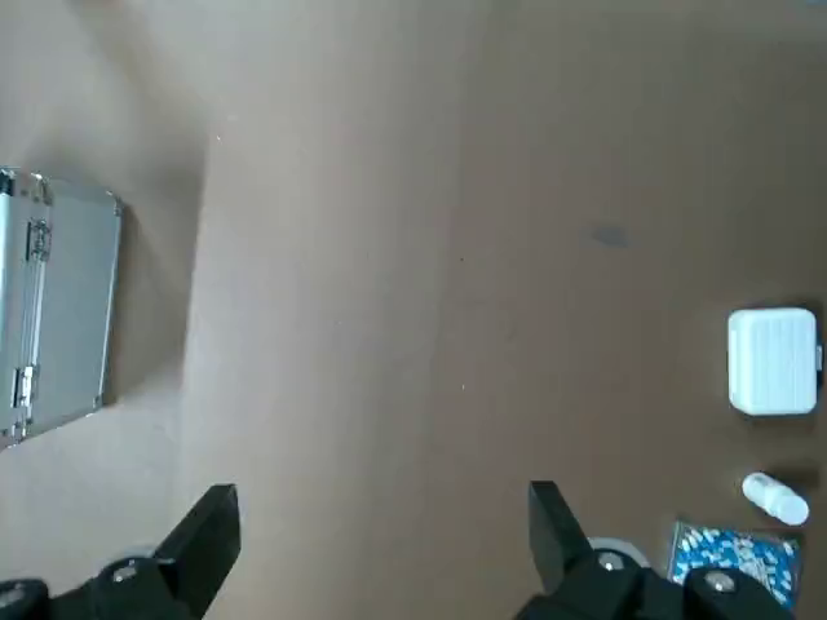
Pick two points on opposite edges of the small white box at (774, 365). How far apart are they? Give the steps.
True size ≈ 10.7 cm
Endpoints: (773, 309), (776, 414)
Apparent size = √((776 - 773)² + (414 - 309)²) = 105 px
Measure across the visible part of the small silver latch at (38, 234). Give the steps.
True size ≈ 3.7 cm
Endpoints: (37, 259), (40, 218)
Apparent size = √((40 - 37)² + (259 - 218)²) = 41 px
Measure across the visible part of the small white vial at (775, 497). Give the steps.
True size ≈ 3.3 cm
Endpoints: (766, 512), (784, 485)
Apparent size = √((784 - 766)² + (512 - 485)²) = 32 px
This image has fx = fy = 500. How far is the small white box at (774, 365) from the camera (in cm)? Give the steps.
Distance = focal length × true size / apparent size = 500 × 10.7 / 105 = 51.0 cm
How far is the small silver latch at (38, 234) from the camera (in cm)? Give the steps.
Distance = focal length × true size / apparent size = 500 × 3.7 / 41 = 45.1 cm
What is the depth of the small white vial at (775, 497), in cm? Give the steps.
Distance = focal length × true size / apparent size = 500 × 3.3 / 32 = 51.6 cm
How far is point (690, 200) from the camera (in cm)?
53.3
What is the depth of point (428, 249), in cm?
54.8
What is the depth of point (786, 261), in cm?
53.2
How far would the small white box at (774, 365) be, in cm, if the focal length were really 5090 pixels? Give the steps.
Distance = focal length × true size / apparent size = 5090 × 10.7 / 105 = 518.7 cm
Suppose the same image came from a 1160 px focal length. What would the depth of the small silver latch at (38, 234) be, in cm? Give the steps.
Distance = focal length × true size / apparent size = 1160 × 3.7 / 41 = 104.7 cm
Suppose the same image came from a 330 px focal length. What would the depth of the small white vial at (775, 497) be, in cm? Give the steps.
Distance = focal length × true size / apparent size = 330 × 3.3 / 32 = 34.0 cm
